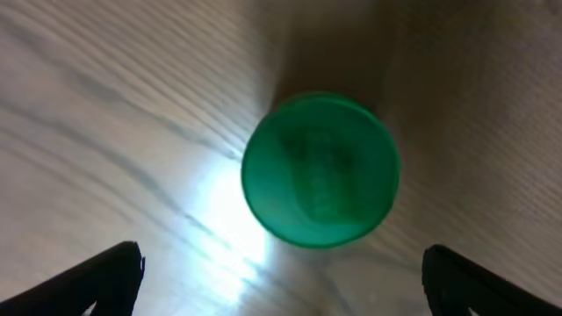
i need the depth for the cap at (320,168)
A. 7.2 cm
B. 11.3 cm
B
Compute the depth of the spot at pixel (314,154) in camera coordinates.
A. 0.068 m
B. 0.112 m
B
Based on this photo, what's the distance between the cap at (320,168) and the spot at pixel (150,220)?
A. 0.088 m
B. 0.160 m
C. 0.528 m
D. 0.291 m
B
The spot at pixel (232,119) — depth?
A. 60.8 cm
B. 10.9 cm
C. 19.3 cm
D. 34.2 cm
C
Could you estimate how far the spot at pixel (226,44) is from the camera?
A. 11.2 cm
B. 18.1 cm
B
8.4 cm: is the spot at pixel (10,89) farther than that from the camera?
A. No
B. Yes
B
